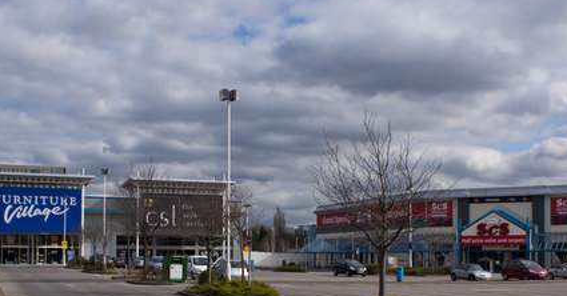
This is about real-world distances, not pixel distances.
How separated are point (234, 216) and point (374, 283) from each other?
14171 millimetres

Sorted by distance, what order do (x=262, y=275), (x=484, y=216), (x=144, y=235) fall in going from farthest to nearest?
1. (x=484, y=216)
2. (x=262, y=275)
3. (x=144, y=235)

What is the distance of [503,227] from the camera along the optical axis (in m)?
72.9

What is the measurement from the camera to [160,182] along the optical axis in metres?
61.2

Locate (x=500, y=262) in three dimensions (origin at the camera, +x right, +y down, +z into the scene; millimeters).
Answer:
(22240, 11672, 74920)

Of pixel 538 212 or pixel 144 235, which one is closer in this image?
pixel 144 235

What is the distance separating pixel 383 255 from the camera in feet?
61.1

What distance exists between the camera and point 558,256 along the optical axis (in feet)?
238

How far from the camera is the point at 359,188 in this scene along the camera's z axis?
20221 mm

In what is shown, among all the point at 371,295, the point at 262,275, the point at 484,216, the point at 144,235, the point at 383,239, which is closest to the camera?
the point at 383,239

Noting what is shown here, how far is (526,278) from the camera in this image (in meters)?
53.8

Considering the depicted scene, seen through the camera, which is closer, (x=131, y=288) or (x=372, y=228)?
(x=372, y=228)

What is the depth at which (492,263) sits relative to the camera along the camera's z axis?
72921 millimetres

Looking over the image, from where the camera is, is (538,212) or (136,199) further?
(538,212)

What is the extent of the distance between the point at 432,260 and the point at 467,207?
31.5ft

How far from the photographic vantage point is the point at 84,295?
104 ft

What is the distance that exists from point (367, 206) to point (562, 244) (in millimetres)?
59408

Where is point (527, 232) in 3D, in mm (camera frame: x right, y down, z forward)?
(24006, 8333, 71973)

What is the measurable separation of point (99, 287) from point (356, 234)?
43.1m

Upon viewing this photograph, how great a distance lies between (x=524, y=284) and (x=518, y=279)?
798 cm

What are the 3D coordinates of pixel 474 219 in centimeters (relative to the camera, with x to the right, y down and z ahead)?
(2011, 753, 7742)

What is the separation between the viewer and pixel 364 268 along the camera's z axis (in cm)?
6181

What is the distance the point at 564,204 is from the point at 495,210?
7.10 meters
